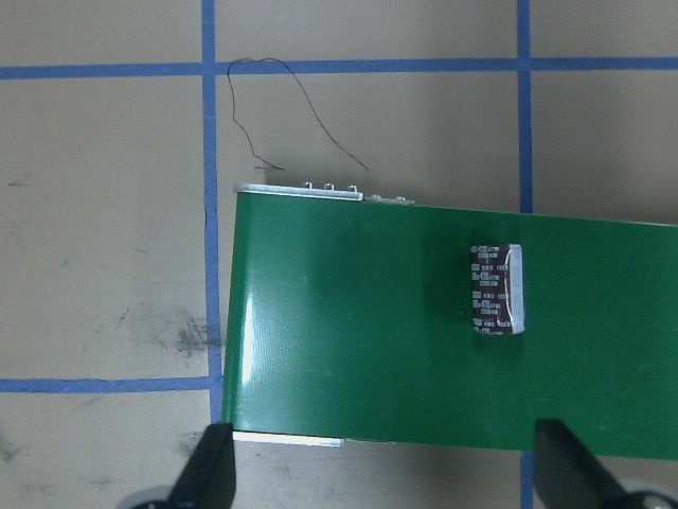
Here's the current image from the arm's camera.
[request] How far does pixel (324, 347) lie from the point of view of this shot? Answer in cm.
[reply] 30.8
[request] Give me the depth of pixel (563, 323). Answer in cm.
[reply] 30.9
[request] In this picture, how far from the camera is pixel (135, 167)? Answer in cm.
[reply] 37.6
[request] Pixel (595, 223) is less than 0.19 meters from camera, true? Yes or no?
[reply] no
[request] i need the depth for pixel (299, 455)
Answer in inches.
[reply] 15.0
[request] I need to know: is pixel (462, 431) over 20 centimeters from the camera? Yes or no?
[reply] yes
